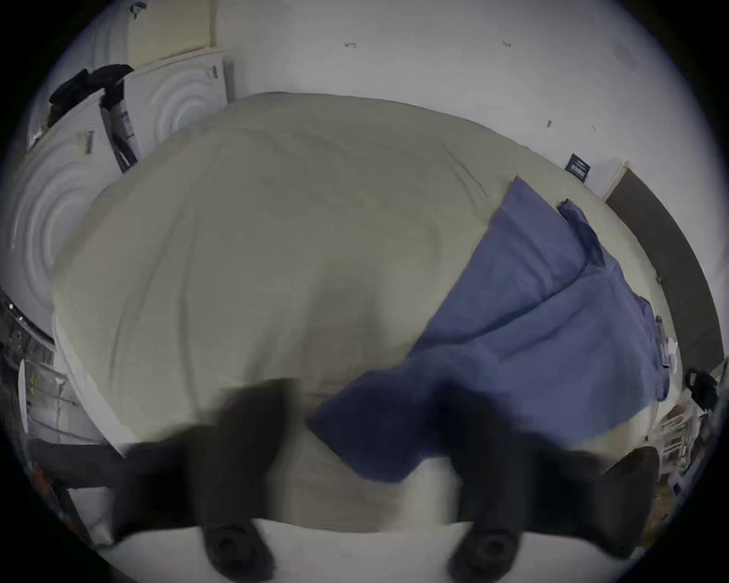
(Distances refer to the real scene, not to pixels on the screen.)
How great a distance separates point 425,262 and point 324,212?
0.099 metres

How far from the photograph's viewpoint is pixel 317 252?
162 mm

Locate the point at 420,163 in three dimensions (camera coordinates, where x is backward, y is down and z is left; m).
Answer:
(-0.258, -0.179, -0.077)

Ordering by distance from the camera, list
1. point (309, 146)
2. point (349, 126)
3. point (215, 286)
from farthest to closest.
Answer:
1. point (349, 126)
2. point (309, 146)
3. point (215, 286)

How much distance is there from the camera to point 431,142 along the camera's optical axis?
0.323 meters

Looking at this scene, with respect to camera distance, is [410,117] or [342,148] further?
[410,117]

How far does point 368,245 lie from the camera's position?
0.170 m

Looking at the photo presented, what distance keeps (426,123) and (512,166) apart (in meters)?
0.235

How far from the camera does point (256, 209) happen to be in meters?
0.181

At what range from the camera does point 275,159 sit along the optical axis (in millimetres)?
232

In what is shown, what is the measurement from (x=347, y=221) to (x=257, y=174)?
5.58 inches

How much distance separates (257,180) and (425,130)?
0.376 metres

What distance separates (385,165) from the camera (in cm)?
24.0

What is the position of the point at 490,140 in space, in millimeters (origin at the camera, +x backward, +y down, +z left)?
(-483, -471, -387)

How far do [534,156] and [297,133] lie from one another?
878 mm

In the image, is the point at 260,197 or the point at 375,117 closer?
the point at 260,197

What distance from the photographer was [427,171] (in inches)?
9.70

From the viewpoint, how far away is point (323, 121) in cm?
32.9

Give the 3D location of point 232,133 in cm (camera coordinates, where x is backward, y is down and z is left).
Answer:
(-29.6, -31.6, 26.4)

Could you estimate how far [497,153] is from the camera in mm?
396

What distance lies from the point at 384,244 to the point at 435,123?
0.524m

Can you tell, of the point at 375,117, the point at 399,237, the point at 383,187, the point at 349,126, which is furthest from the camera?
the point at 375,117
